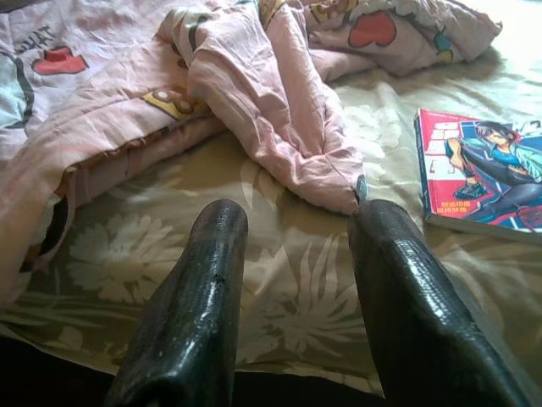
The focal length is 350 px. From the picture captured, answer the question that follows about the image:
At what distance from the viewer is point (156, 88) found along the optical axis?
330mm

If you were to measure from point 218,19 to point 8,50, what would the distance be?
0.26 metres

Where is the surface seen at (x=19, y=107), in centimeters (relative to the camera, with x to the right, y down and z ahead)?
(-25.5, -9.7, 34.2)

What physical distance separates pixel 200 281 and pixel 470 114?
0.48 meters

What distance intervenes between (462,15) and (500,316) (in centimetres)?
44.1

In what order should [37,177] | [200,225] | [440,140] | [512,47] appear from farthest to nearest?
[512,47] > [440,140] > [37,177] > [200,225]

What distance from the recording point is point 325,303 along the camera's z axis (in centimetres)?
27.8

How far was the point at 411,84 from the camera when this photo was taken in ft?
1.60

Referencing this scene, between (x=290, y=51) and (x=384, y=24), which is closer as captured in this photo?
(x=290, y=51)

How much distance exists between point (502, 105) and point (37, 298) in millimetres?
596

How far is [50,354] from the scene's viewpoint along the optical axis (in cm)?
37.2

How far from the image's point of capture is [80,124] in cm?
26.5

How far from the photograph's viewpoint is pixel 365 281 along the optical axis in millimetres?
85

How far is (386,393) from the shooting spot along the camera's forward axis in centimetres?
7.3

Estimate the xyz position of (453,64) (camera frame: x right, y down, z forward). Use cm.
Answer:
(29.1, -22.3, 54.2)

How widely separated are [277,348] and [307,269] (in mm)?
106

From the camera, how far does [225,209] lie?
0.09 metres

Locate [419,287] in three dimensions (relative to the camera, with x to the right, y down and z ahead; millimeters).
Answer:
(26, 15, 61)

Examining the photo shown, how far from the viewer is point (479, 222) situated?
28.1 cm

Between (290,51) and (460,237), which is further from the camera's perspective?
(290,51)

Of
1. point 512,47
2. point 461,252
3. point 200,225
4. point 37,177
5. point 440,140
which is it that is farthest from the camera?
point 512,47

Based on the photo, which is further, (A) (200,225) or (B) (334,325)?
(B) (334,325)

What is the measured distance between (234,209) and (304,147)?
0.777 feet
